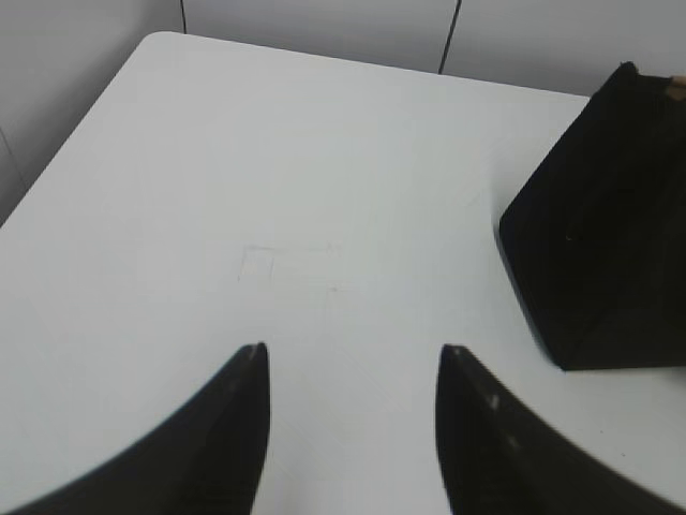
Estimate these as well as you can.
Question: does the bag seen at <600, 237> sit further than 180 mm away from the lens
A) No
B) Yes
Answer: B) Yes

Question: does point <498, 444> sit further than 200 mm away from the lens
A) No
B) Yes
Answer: A) No

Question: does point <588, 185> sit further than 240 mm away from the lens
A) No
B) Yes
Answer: B) Yes

